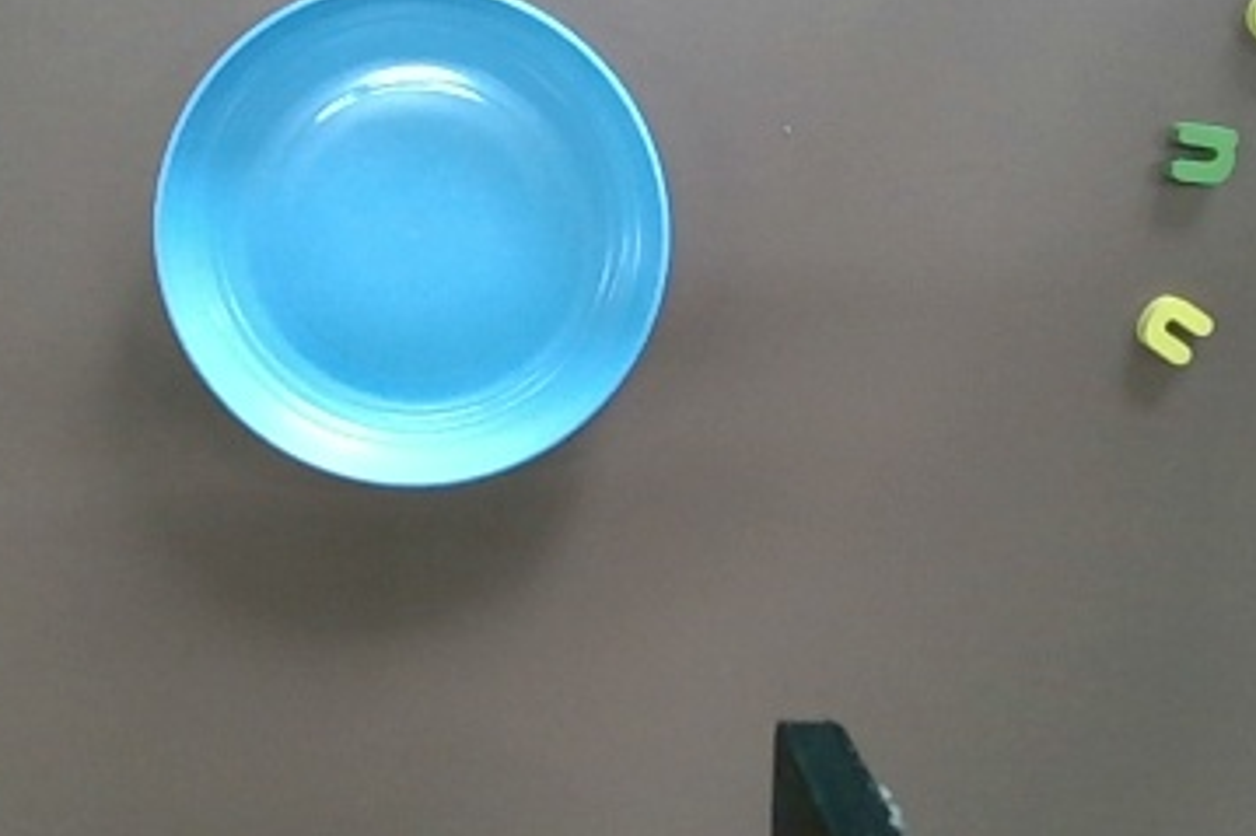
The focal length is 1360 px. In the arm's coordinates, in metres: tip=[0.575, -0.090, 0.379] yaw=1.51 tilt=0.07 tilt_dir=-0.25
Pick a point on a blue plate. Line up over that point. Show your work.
Blue plate: at (407, 197)
Where the gripper would land: (449, 246)
Offset right in the picture ≈ -0.016 m
Offset up in the picture ≈ 0.020 m
Picture right, in the arm's axes = (cos(yaw), sin(yaw)) = (cos(1.51), sin(1.51)) = (0.061, 0.998)
Picture up, in the arm's axes = (-sin(yaw), cos(yaw)) = (-0.998, 0.061)
Move = offset right * picture right + offset up * picture up = -0.016 * (0.061, 0.998) + 0.020 * (-0.998, 0.061) = (-0.021, -0.015) m
Goal = tip + move = (0.575, -0.090) + (-0.021, -0.015) = (0.554, -0.105) m
Distance to move = sqrt((-0.021)^2 + (-0.015)^2) = 0.026 m
Lined up already (within 0.02 m)? 0.026 >= 0.02, so no
